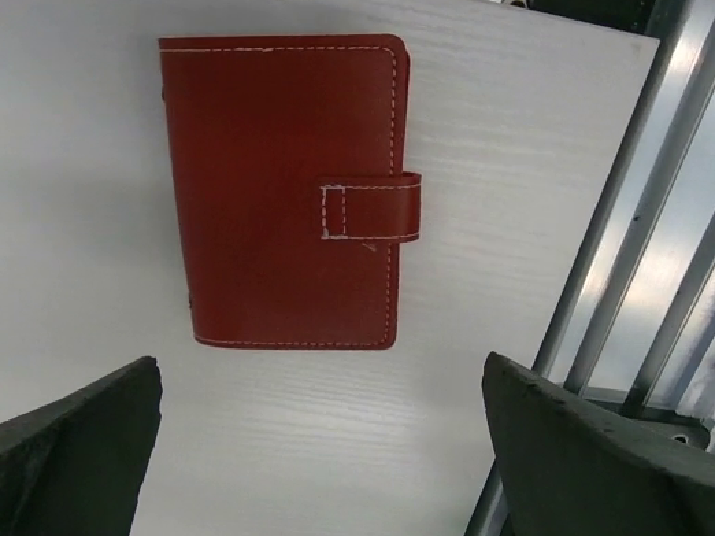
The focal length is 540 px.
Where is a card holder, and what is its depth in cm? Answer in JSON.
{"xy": [282, 193], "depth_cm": 17.0}
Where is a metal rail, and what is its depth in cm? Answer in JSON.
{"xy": [666, 235], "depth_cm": 20.2}
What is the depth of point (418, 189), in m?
0.171
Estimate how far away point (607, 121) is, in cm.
18.7
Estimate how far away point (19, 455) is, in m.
0.080
